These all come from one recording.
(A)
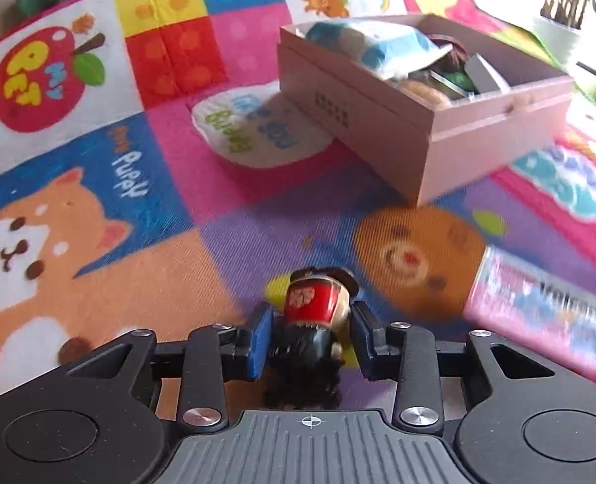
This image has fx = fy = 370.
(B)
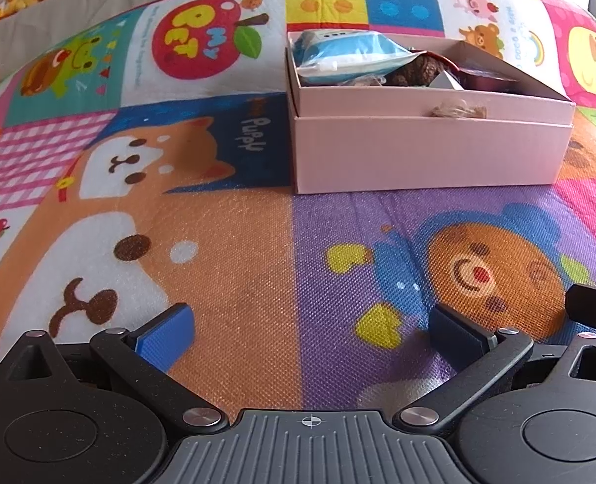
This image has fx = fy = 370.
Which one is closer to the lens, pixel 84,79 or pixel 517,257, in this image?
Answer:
pixel 517,257
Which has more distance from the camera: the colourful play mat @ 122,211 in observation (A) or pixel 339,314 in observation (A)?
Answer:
colourful play mat @ 122,211 in observation (A)
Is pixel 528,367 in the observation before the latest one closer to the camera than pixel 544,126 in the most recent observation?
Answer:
yes
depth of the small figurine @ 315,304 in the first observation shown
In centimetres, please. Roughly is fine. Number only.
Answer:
14
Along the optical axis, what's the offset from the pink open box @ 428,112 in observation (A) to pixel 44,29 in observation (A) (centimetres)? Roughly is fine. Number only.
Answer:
12
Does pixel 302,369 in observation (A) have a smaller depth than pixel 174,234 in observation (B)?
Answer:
yes
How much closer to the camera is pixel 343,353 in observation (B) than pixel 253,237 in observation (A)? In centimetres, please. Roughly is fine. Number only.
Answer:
7
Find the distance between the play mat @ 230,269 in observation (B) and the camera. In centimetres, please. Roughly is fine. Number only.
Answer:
19
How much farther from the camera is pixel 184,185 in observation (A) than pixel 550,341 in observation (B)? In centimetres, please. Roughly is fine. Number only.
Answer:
12
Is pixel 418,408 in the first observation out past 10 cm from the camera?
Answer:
no
